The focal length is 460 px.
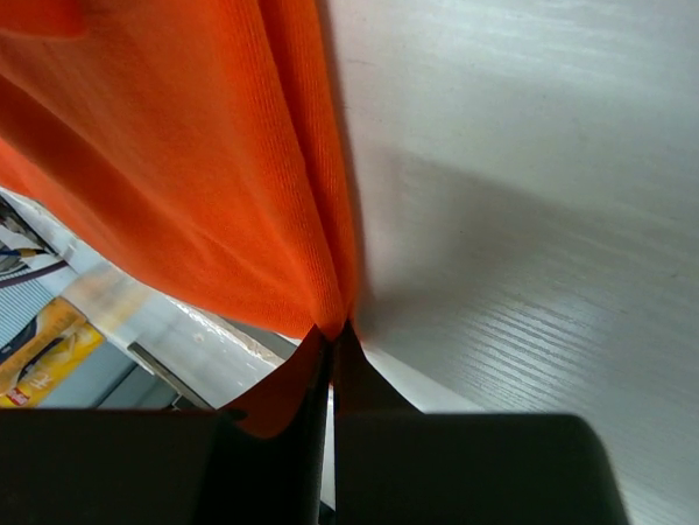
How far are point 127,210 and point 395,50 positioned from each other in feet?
0.425

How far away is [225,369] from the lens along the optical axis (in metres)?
0.329

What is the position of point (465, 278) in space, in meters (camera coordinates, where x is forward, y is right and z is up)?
(0.094, 0.024, -0.003)

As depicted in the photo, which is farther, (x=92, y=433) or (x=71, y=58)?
(x=71, y=58)

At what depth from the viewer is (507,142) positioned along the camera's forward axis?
0.065m

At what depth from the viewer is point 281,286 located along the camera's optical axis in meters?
0.133

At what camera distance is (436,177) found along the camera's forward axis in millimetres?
79

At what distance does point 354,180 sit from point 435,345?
0.056 metres

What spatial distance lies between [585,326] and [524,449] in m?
0.061

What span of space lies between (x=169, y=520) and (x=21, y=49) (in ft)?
0.490

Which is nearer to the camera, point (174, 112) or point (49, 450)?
point (49, 450)

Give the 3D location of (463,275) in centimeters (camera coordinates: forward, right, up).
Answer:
(9.4, 2.3, -0.3)

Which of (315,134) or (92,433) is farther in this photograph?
(315,134)

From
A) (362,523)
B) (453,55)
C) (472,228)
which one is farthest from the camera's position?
(472,228)

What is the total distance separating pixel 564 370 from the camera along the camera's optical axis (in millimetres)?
97

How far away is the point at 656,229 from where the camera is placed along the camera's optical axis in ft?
0.200

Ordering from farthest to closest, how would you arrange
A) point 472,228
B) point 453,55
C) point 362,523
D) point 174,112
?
point 174,112 → point 472,228 → point 453,55 → point 362,523

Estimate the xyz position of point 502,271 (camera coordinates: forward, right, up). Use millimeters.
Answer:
(86, 29, -2)

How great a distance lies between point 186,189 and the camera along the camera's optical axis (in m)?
0.124

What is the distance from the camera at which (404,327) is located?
12.7 cm

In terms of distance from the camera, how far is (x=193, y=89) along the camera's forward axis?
0.307ft

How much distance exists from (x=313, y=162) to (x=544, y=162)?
44 millimetres
